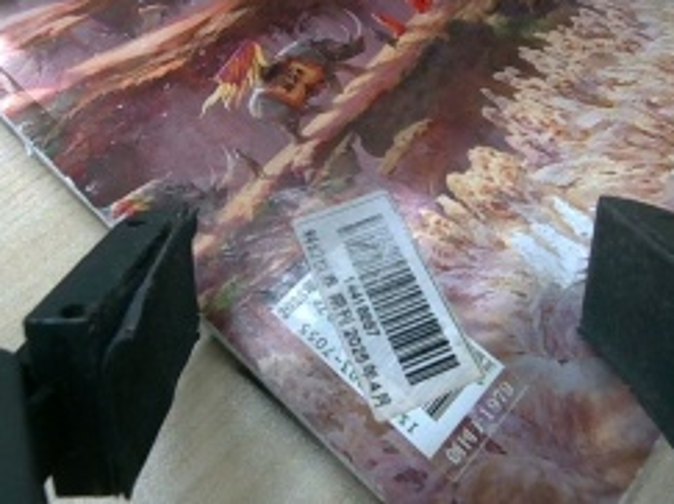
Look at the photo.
(1) If a push sent the magazine at (561, 34) sliding away from the barcode sticker at (389, 317), which direction would it head from the camera's viewpoint, left or right?
Solution: Right
(2) If the image is cropped to the columns between its right edge and the barcode sticker at (389, 317)'s center, is the magazine at (561, 34)'s center inside the crop?
Solution: Yes
